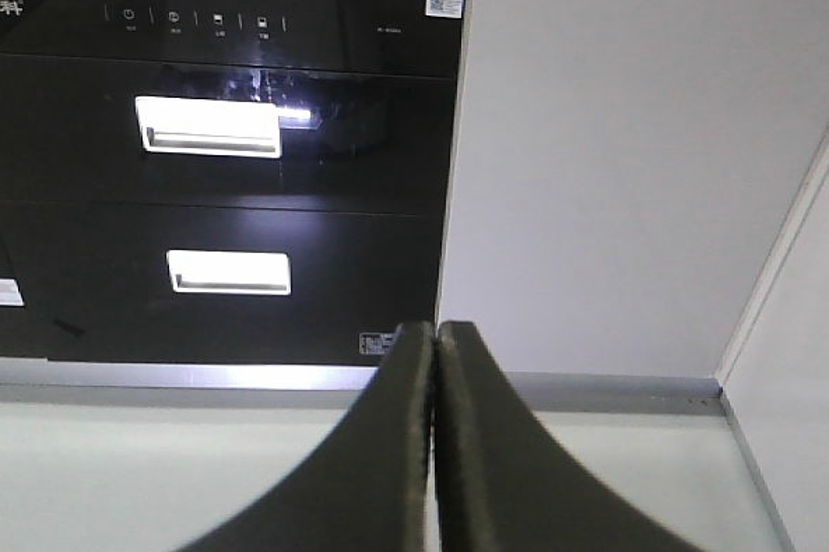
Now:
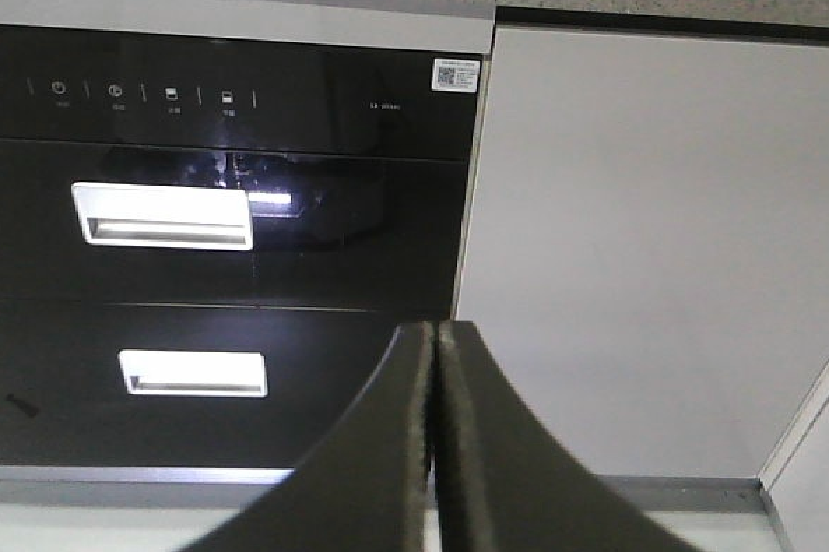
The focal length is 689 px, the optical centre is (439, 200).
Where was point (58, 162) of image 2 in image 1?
[124, 79]
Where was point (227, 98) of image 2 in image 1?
[262, 23]
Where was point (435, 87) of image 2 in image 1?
[428, 13]
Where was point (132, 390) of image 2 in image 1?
[176, 288]
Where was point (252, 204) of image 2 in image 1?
[280, 118]
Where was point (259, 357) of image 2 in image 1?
[284, 257]
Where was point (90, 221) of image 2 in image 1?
[148, 131]
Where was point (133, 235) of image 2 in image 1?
[183, 144]
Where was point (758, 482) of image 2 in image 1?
[717, 386]
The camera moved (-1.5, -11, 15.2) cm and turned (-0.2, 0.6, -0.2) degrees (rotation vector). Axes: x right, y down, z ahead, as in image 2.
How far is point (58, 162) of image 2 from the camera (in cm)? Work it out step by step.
Match in image 1: (124, 79)
Lens distortion: small
Without the rotation = (124, 79) rotated by (0.2, -0.6, 0.2) degrees = (115, 75)
Parallax in y = 75 - 162 = -87 px
Pixels from centre = 75 - 200 = -125 px
Depth = (focal length × move down - pixels from centre × move ahead) / parallax = (689 × (-11) - (-125) × 15.2) / (-87) = (-7579 - (-1900)) / (-87) = -5679 / (-87) = 65.3 cm
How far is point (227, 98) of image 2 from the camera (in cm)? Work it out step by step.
Match in image 1: (262, 23)
Lens distortion: small
Without the rotation = (262, 23) rotated by (0.2, -0.6, 0.2) degrees = (255, 19)
Parallax in y = 19 - 98 = -79 px
Pixels from centre = 19 - 200 = -181 px
Depth = (focal length × move down - pixels from centre × move ahead) / parallax = (689 × (-11) - (-181) × 15.2) / (-79) = (-7579 - (-2751.2)) / (-79) = -4827.8 / (-79) = 61.1 cm
